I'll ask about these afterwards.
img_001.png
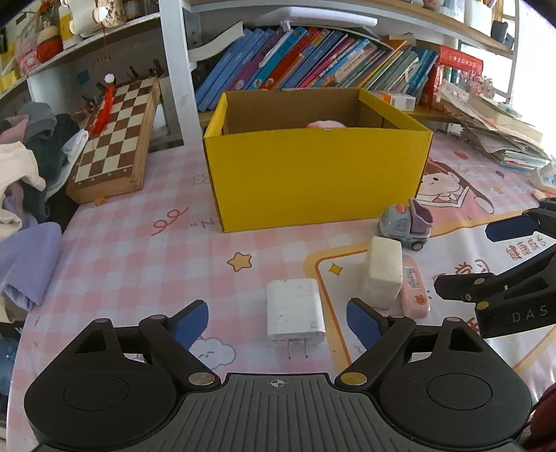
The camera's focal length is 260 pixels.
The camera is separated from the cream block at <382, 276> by 7.7 inches.
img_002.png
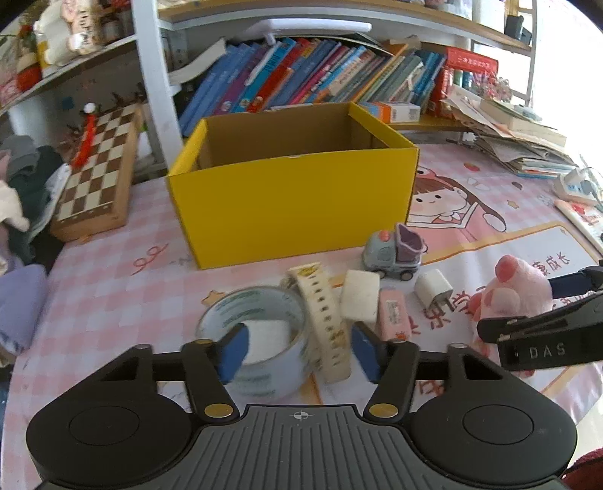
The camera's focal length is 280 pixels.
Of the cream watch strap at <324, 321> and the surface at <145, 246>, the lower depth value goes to the cream watch strap at <324, 321>.
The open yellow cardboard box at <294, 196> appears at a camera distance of 10.1 inches.
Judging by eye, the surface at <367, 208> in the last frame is 11.0 inches from the camera.
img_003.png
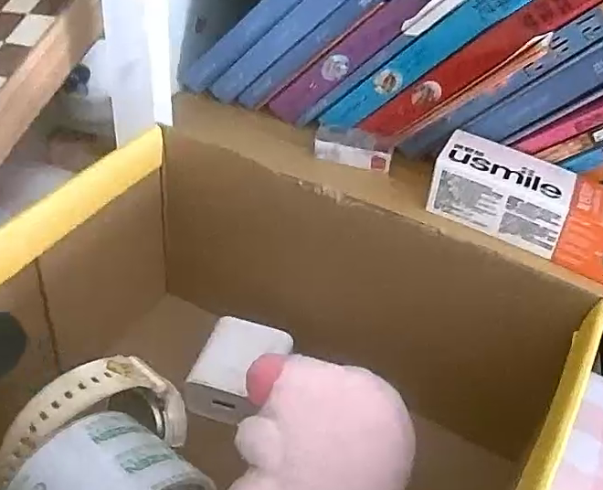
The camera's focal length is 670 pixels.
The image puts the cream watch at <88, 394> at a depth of 10.2 inches.
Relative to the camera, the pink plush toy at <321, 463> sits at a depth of 9.8 inches.
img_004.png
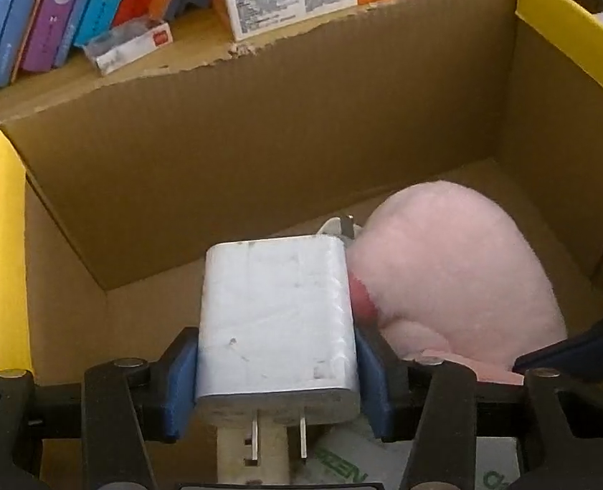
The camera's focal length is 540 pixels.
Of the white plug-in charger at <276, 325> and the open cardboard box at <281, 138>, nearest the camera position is the white plug-in charger.
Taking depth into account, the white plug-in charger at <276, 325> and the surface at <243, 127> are 4.1 inches apart.
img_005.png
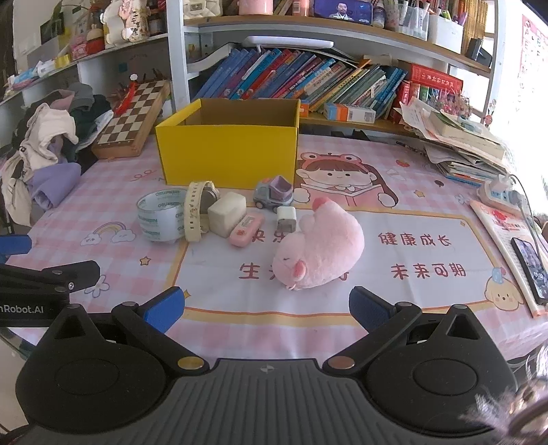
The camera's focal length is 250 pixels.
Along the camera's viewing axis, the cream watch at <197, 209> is 12.1 inches out.
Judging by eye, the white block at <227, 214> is 13.0 inches from the camera.
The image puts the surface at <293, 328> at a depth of 9.7 inches.
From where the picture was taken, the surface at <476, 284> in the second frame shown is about 10.5 inches away.
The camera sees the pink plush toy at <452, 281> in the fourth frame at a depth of 6.6 inches.
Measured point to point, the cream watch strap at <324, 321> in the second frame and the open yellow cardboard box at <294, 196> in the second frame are 5.0 inches apart.
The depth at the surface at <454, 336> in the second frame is 8.9 inches.
